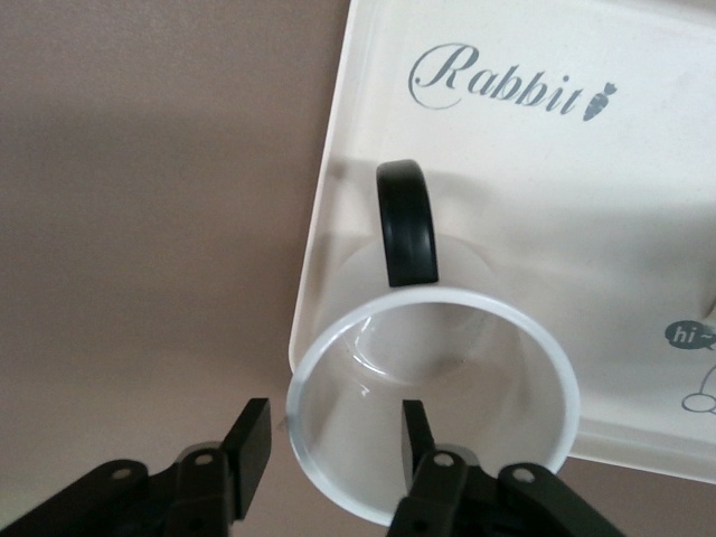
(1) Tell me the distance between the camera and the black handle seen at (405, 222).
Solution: 134 millimeters
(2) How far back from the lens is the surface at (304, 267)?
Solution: 206 millimeters
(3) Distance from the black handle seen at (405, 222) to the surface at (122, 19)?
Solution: 155 millimeters
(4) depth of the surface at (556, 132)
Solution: 191 millimeters
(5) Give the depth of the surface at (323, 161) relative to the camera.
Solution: 189 millimeters
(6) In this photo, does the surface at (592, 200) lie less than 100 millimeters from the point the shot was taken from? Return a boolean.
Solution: False
